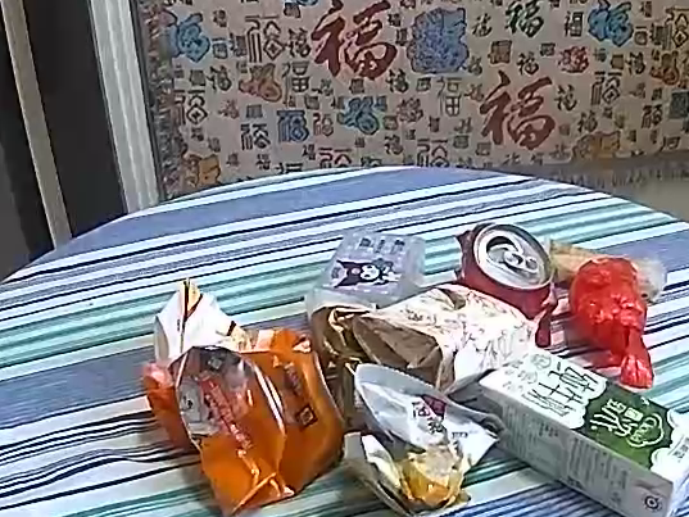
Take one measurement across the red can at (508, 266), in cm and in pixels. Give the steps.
Physical size: about 6.7 cm
Opposite edges: (459, 236), (552, 293)
Size in the image = sqrt((552 - 459)^2 + (293 - 236)^2) = 109 px
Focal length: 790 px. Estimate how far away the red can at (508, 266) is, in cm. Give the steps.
Depth = focal length * physical size / size in the image = 790 * 6.7 / 109 = 48.6 cm
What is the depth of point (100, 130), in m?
1.019
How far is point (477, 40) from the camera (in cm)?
105.7
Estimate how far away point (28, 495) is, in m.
0.387
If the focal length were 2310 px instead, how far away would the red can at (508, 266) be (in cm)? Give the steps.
Depth = focal length * physical size / size in the image = 2310 * 6.7 / 109 = 142.0 cm
